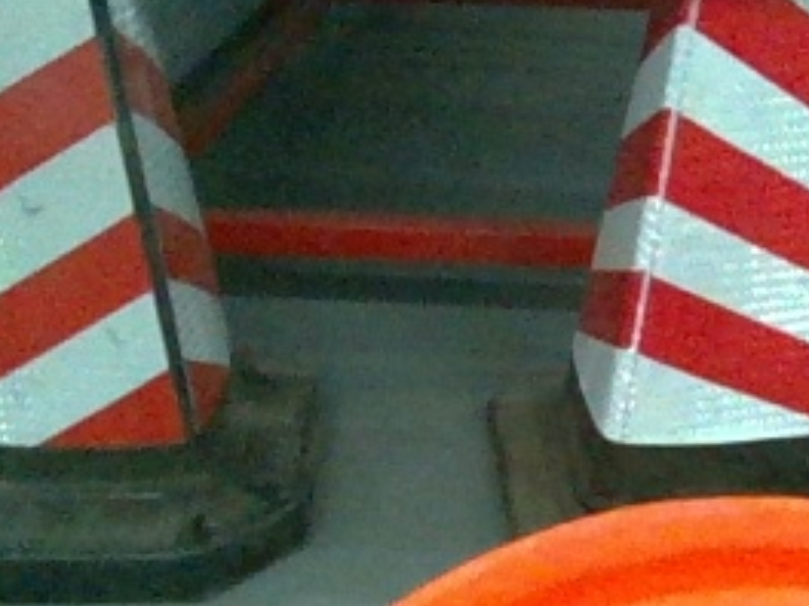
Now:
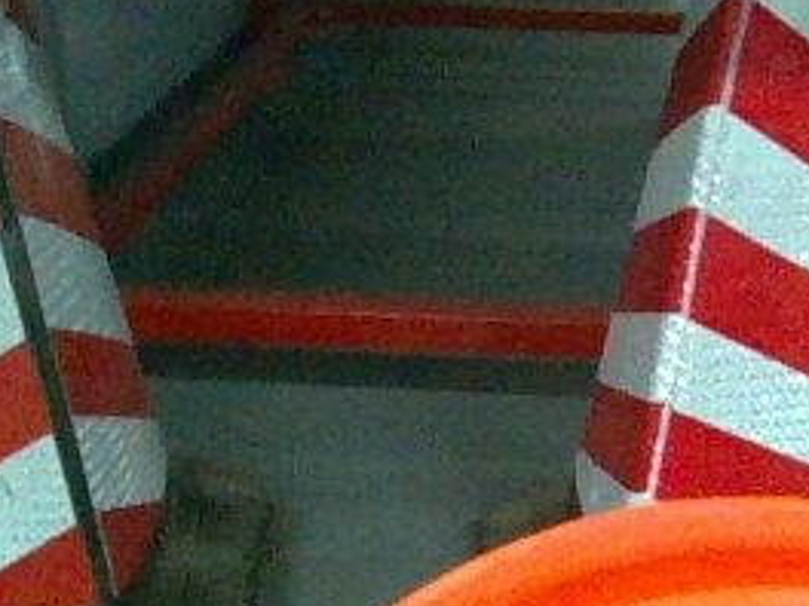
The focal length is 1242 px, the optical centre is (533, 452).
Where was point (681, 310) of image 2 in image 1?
[658, 193]
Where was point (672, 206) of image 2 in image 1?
[649, 113]
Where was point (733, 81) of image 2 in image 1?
[698, 5]
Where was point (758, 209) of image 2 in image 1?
[719, 112]
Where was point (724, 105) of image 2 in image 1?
[691, 25]
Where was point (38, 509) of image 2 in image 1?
[138, 356]
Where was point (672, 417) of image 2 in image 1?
[651, 283]
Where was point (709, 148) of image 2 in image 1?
[679, 60]
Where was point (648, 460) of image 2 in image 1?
[632, 320]
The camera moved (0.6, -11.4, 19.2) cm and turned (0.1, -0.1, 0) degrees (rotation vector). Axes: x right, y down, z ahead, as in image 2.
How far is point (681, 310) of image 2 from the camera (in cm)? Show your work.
Match in image 1: (658, 193)
Lens distortion: small
With the camera's turn undone = (658, 193) rotated by (-0.1, 0.1, 0) degrees = (660, 195)
Parallax in y = 195 − 310 = -115 px
Pixels from centre = 195 − 452 = -257 px
Depth = (focal length × move down − pixels from centre × move ahead) ÷ parallax = (1242 × (-11.4) − (-257) × 19.2) ÷ (-115) = (-14158.8 − (-4934.4)) ÷ (-115) = -9224.4 ÷ (-115) = 80.2 cm
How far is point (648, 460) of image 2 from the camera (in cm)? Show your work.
Match in image 1: (632, 320)
Lens distortion: small
With the camera's turn undone = (632, 320) rotated by (-0.1, 0.1, 0) degrees = (634, 322)
Parallax in y = 322 − 460 = -138 px
Pixels from centre = 322 − 452 = -130 px
Depth = (focal length × move down − pixels from centre × move ahead) ÷ parallax = (1242 × (-11.4) − (-130) × 19.2) ÷ (-138) = (-14158.8 − (-2496)) ÷ (-138) = -11662.8 ÷ (-138) = 84.5 cm
